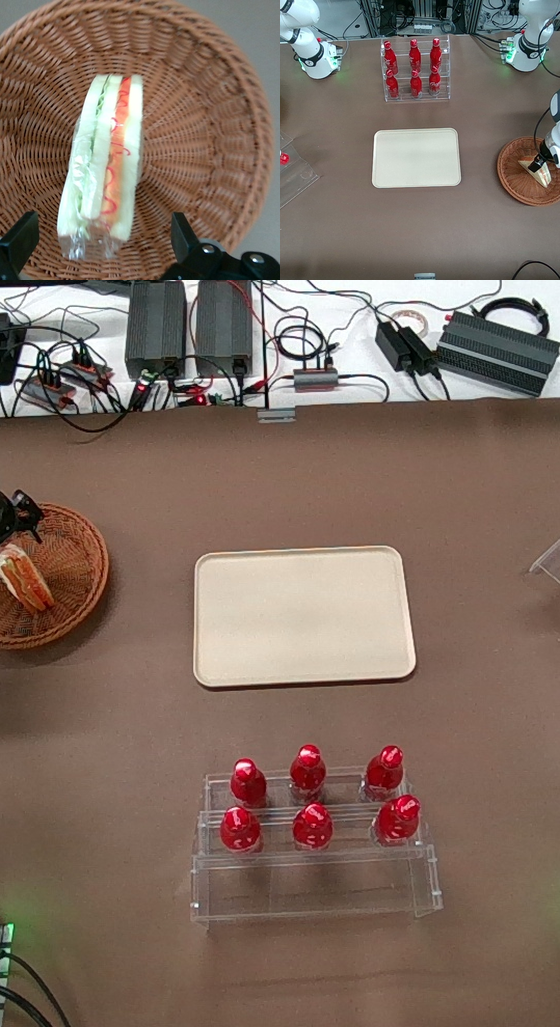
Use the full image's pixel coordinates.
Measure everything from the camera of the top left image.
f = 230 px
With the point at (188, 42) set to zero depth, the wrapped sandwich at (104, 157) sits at -4.4 centimetres.
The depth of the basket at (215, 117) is 24.6 centimetres.
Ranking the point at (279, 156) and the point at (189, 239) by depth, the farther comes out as the point at (279, 156).
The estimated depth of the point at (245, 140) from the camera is 22.4 centimetres.
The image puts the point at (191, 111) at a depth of 24.6 centimetres.
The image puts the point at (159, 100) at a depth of 24.0 centimetres.
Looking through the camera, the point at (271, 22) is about 25.5 centimetres away.
